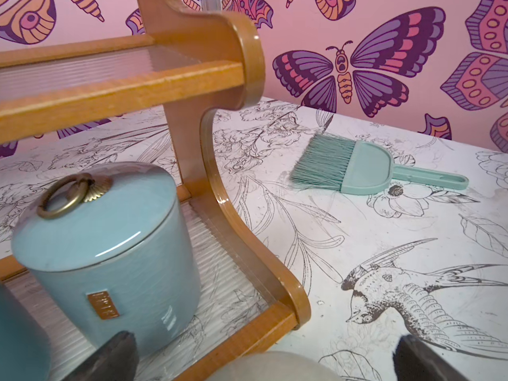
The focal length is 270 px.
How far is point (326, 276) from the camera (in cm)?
22.2
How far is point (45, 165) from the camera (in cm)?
39.1
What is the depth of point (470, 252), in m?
0.233
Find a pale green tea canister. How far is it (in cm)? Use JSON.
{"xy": [101, 239], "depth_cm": 12.1}
